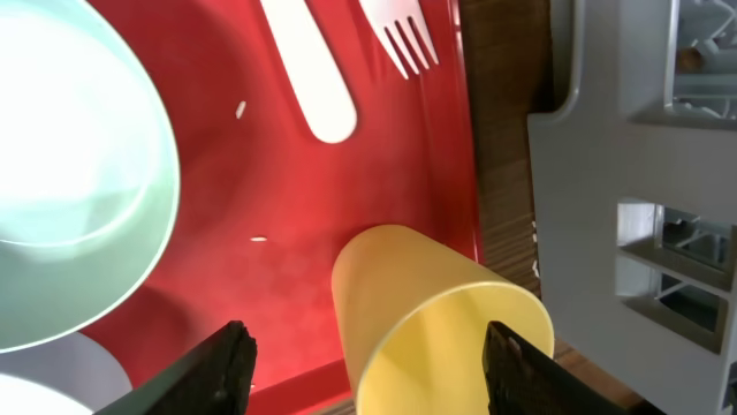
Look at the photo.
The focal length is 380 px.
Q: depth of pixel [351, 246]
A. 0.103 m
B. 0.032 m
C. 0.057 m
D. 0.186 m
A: D
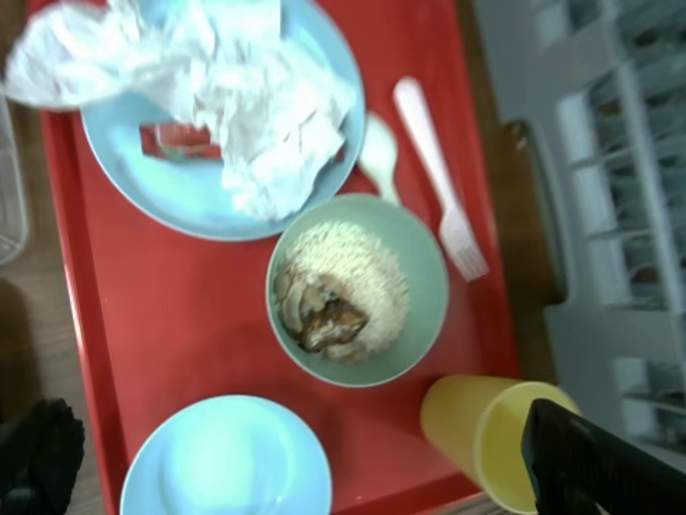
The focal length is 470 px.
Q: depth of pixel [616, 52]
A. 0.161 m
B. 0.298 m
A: B
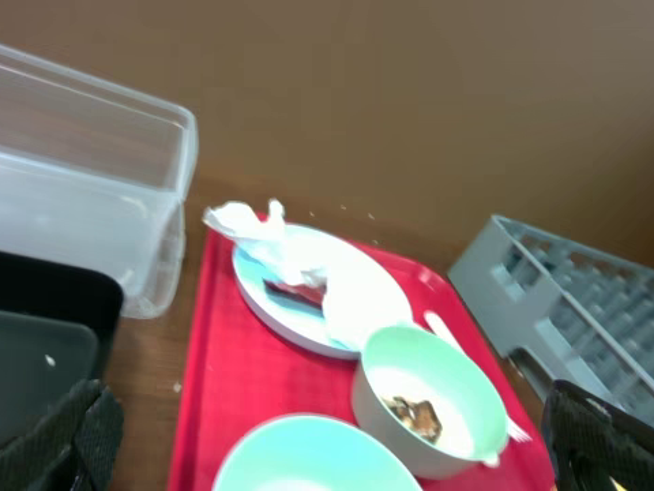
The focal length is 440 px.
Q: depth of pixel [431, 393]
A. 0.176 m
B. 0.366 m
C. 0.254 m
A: B
